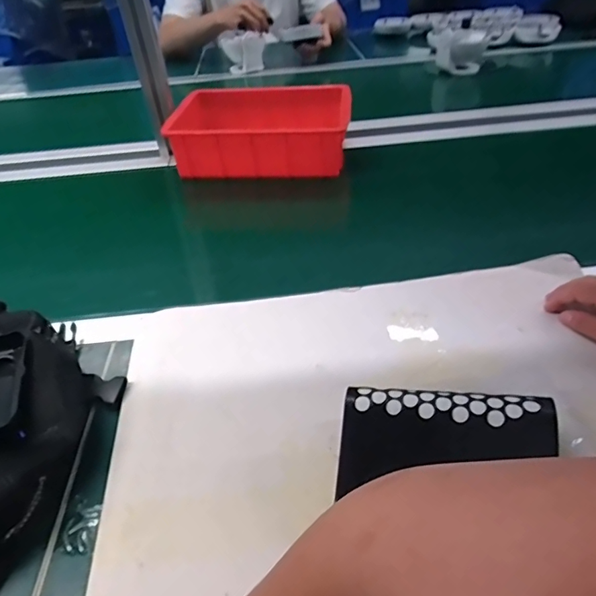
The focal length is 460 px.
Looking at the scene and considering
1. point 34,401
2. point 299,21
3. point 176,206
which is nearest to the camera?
point 34,401

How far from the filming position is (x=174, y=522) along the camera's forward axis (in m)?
0.341

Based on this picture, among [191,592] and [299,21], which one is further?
[299,21]

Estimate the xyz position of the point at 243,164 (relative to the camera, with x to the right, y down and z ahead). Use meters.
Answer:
(-0.087, -0.216, 0.750)

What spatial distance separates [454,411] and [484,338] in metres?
0.168

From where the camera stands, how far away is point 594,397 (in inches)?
15.58

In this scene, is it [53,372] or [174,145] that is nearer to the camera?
[53,372]

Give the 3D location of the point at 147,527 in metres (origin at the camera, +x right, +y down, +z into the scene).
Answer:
(-0.109, 0.167, 0.338)

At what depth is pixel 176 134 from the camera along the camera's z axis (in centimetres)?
72.1

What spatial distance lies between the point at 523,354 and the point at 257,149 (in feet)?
1.626

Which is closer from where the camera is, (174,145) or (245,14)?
(174,145)

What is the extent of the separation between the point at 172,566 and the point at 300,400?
0.162 m

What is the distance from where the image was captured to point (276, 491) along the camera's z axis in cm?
36.1

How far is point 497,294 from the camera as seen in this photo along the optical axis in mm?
500

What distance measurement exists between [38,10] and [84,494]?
101.15 inches

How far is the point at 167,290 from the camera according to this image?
3.381ft

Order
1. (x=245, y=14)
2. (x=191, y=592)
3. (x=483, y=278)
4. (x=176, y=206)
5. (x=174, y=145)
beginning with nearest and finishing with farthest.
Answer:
1. (x=191, y=592)
2. (x=483, y=278)
3. (x=174, y=145)
4. (x=176, y=206)
5. (x=245, y=14)

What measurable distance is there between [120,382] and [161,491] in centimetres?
11.9

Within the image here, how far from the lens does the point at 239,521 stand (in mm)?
343

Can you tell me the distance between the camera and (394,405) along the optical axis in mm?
322

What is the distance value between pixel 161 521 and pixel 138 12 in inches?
28.05

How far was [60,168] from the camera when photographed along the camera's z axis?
900 millimetres

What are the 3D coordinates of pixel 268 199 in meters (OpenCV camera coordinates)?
(-0.052, -0.171, 0.804)
